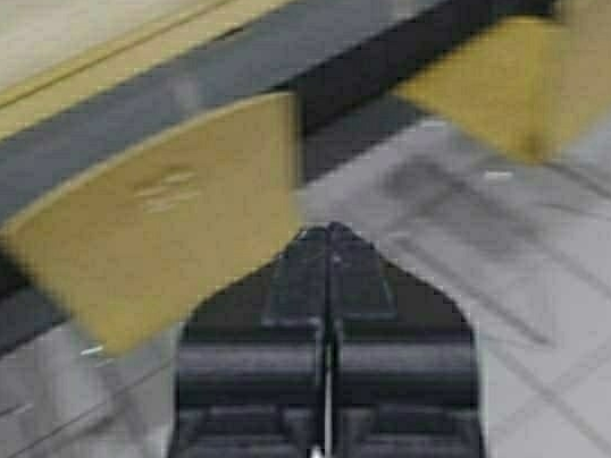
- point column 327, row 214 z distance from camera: 1.83m
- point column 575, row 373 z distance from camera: 1.37m
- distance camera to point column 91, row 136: 1.78m
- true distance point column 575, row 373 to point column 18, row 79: 1.10m
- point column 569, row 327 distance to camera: 1.44m
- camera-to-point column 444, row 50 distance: 2.19m
